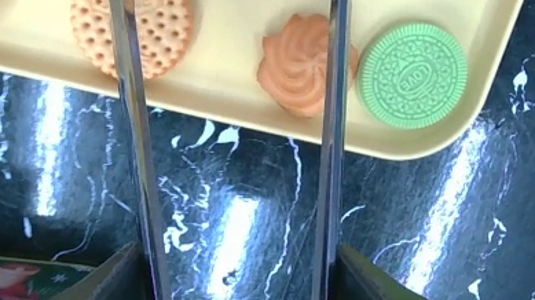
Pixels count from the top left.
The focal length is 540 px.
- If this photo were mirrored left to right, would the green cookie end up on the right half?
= no
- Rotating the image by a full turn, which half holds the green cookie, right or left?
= right
